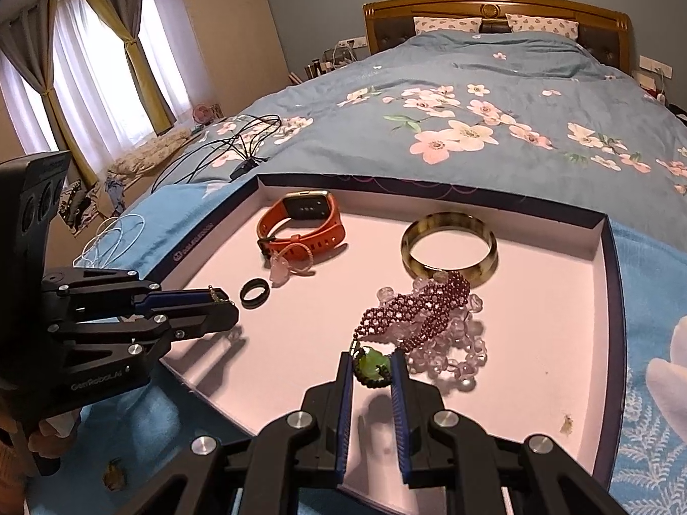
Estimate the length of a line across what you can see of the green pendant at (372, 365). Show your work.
Actual size ≈ 1.6 cm
Edges: (372, 348), (372, 388)
Size in pixels = 388 − 348 = 40 px
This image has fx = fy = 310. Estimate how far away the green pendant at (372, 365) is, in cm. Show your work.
Distance from the camera = focal length × actual size ÷ size in pixels = 310 × 1.6 ÷ 40 = 12.4 cm
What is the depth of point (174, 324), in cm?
13.8
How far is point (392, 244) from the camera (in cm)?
21.1
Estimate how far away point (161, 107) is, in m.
1.73
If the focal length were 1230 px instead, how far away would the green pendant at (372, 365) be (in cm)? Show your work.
Distance from the camera = focal length × actual size ÷ size in pixels = 1230 × 1.6 ÷ 40 = 49.2 cm
